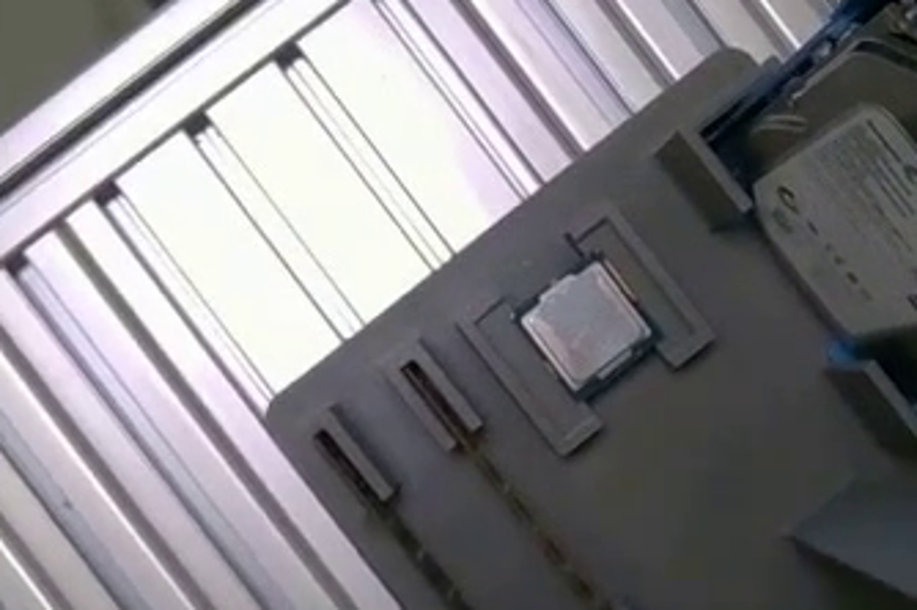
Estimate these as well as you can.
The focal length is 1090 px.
How much is the width of the square silver processor? (Unit: cm) Round it.
Answer:
3 cm
